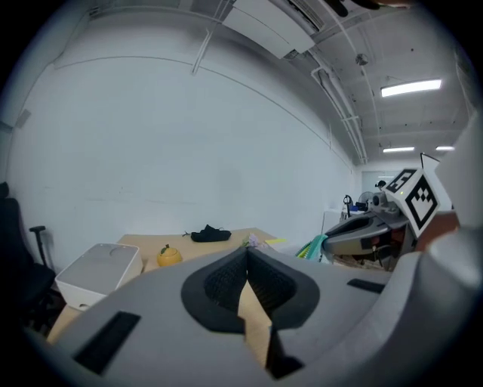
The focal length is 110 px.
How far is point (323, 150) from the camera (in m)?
1.787
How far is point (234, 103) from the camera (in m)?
0.846
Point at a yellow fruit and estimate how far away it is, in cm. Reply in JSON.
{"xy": [169, 255], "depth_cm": 35.2}
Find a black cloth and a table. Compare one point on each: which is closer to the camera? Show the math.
Black cloth: at (211, 234), depth ≈ 69.8 cm
Table: at (143, 243), depth ≈ 46.4 cm
Compare the depths: 46.4 < 69.8
Answer: table
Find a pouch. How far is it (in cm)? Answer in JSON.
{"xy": [313, 246], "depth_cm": 14.7}
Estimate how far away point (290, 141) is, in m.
1.247
